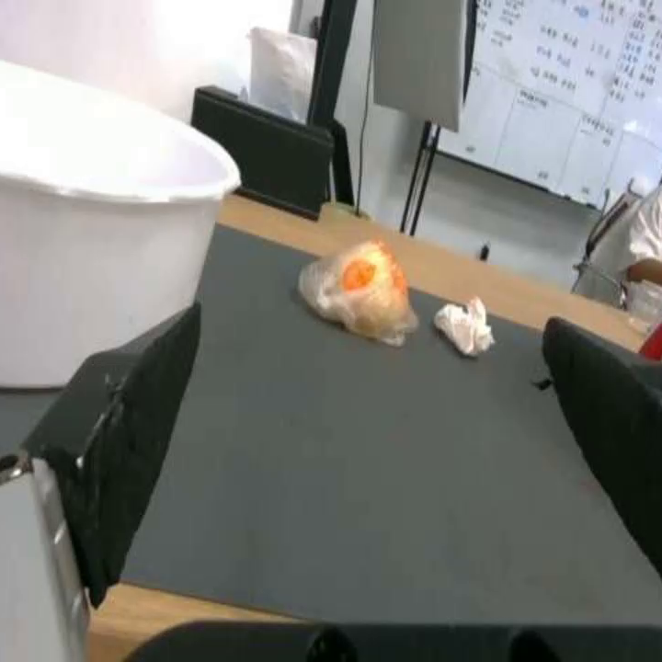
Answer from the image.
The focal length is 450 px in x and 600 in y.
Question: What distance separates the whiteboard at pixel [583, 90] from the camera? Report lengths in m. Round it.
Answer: 2.71 meters.

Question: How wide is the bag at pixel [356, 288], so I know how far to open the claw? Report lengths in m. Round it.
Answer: 0.08 meters.

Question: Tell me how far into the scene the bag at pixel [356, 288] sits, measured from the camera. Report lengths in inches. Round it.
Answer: 15 inches.

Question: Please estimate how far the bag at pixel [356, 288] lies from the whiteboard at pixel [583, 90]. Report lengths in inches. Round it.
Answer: 117 inches.

